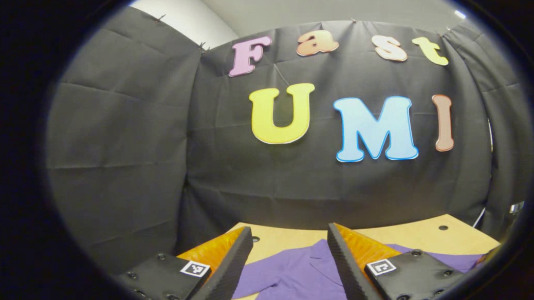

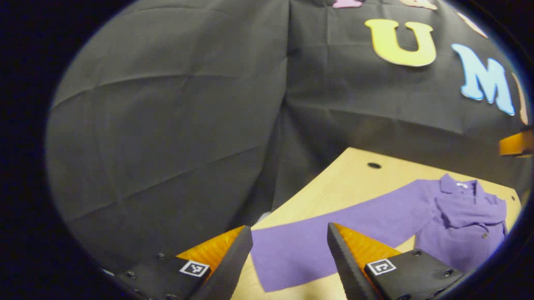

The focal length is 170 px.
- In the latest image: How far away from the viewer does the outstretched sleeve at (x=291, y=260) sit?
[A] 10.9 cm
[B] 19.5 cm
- B
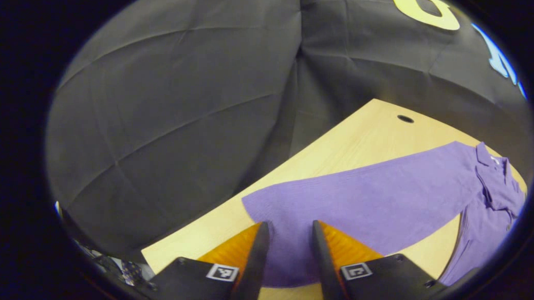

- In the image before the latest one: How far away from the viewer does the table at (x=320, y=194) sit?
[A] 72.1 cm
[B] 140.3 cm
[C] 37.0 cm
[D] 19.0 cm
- C
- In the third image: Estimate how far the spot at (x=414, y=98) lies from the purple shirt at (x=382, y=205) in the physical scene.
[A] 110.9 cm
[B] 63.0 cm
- B
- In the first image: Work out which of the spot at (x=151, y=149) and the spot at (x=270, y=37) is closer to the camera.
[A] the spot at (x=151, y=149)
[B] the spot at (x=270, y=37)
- A
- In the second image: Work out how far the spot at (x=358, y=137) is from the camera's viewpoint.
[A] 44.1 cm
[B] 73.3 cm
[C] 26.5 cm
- B
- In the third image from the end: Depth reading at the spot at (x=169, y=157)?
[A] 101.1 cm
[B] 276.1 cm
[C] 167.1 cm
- A
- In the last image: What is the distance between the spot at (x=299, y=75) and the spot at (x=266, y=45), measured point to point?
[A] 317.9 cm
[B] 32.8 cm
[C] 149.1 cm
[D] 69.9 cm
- B
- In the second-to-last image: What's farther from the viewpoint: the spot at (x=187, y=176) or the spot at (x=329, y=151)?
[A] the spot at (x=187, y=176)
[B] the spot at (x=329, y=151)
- B
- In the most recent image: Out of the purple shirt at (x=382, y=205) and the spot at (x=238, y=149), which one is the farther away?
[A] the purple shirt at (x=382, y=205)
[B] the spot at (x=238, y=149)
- B
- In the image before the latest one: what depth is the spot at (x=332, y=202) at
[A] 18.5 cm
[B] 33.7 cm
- B
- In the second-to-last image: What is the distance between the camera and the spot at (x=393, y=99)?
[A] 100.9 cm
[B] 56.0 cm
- B
